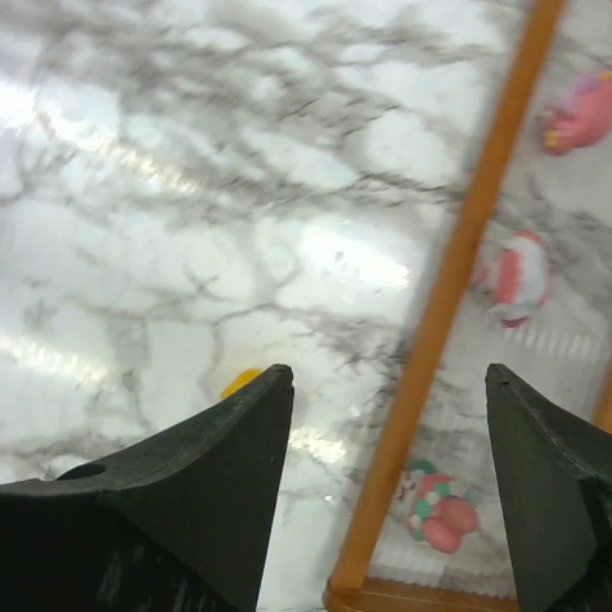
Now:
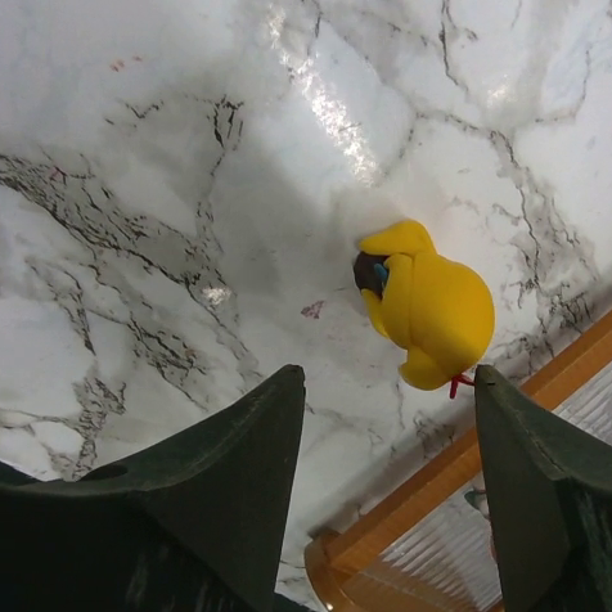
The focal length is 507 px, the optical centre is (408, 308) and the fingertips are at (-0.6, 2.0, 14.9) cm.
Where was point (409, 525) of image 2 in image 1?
[373, 543]
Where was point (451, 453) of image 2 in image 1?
[369, 484]
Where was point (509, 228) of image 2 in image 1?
[310, 340]
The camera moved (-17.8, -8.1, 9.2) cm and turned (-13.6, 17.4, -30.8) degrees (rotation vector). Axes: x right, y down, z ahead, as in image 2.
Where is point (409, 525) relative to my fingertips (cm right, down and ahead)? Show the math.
In image 1: (373, 543)
Lens distortion: small
Corrected for the turn = (373, 543) rotated by (13.6, -17.4, 30.8) degrees = (134, 337)
Parallax in x = 134 - 409 = -275 px
Pixels from centre = 134 - 408 = -274 px
Depth = (focal length * move right - pixels from centre * move ahead) / parallax = (507 * (-17.8) - (-274) * 9.2) / (-275) = (-9024.6 - (-2520.8)) / (-275) = -6503.8 / (-275) = 23.7 cm
Right of the camera = (x - centre x) * depth / focal length = (409 - 408) * 23.7 / 507 = 0.0 cm
Down from the camera = (y - centre y) * depth / focal length = (525 - 308) * 23.7 / 507 = 10.1 cm
From the fingertips = (right, down, depth) - fingertips = (0.0, 10.1, 23.7) - (-0.6, 2.0, 14.9) = (0.6, 8.1, 8.8) cm
Between the fingers? no
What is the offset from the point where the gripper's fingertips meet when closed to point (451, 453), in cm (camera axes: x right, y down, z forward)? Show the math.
In image 1: (369, 484)
Lens distortion: small
Corrected for the turn = (369, 484) rotated by (13.6, -17.4, 30.8) degrees = (158, 284)
Parallax in x = 158 - 451 = -293 px
Pixels from centre = 158 - 408 = -250 px
Depth = (focal length * move right - pixels from centre * move ahead) / parallax = (507 * (-17.8) - (-250) * 9.2) / (-293) = (-9024.6 - (-2300)) / (-293) = -6724.6 / (-293) = 23.0 cm
Right of the camera = (x - centre x) * depth / focal length = (451 - 408) * 23.0 / 507 = 2.0 cm
Down from the camera = (y - centre y) * depth / focal length = (453 - 308) * 23.0 / 507 = 6.6 cm
From the fingertips = (right, down, depth) - fingertips = (2.0, 6.6, 23.0) - (-0.6, 2.0, 14.9) = (2.6, 4.6, 8.1) cm
Between the fingers? no
